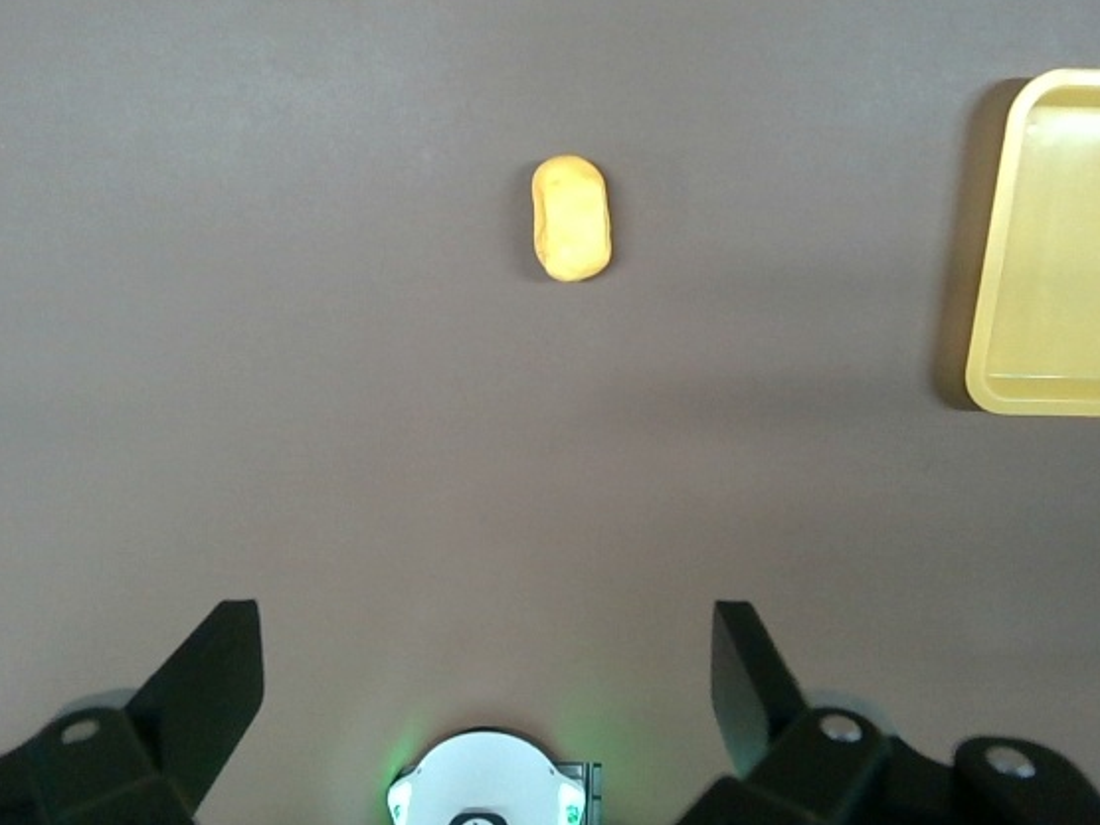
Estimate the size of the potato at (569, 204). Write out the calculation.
Real size ≈ 9.2 cm
Edges: (565, 155), (576, 281)
Size in pixels = √((576 - 565)² + (281 - 155)²) = 126 px
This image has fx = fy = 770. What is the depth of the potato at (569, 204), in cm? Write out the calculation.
Depth = focal length · real size / size in pixels = 770 · 9.2 / 126 = 56.2 cm
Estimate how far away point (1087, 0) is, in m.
0.563
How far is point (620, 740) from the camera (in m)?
0.714
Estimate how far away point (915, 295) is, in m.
0.615
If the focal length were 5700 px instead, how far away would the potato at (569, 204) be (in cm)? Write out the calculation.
Depth = focal length · real size / size in pixels = 5700 · 9.2 / 126 = 416.2 cm
